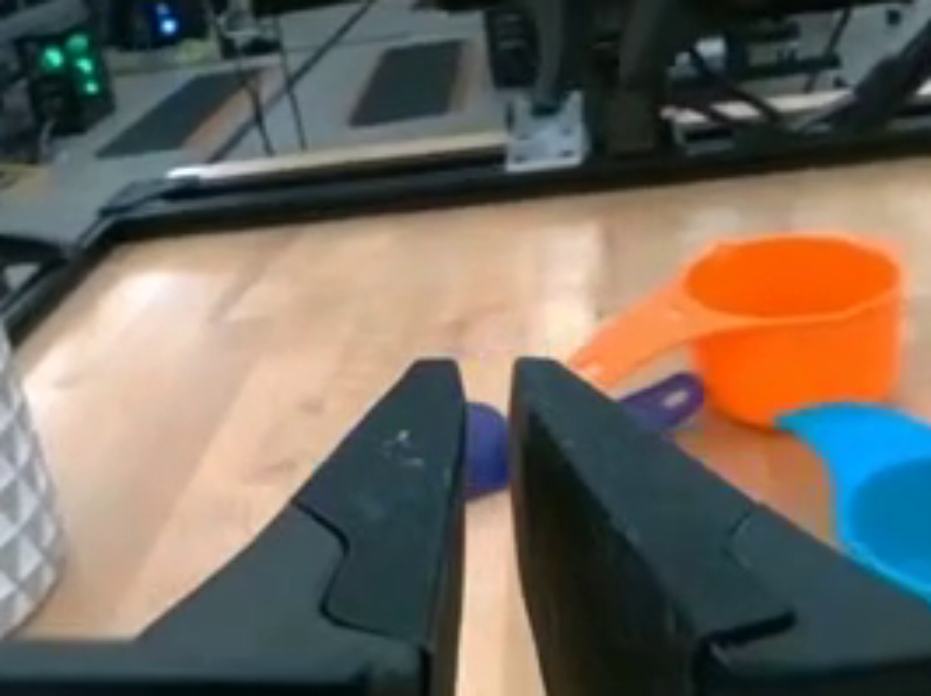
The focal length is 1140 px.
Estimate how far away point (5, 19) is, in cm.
498.6
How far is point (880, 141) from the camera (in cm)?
70.9
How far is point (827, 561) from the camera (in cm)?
6.7
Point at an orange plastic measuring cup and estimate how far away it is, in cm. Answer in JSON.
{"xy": [831, 327], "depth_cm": 41.3}
